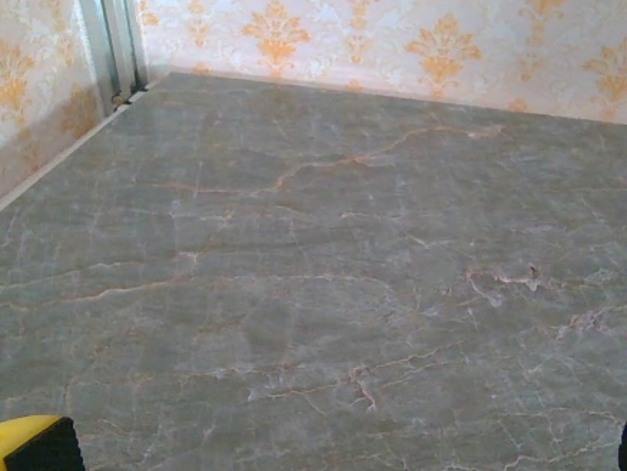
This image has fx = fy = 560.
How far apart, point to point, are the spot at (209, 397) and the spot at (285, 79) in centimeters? 34.6
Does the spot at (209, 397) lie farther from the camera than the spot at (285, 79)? nope
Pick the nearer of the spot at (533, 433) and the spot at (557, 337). spot at (533, 433)
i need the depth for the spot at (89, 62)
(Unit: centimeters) 49.8
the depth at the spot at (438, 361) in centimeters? 24.3
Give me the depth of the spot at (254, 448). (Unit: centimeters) 20.9
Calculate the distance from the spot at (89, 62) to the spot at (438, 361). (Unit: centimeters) 41.3
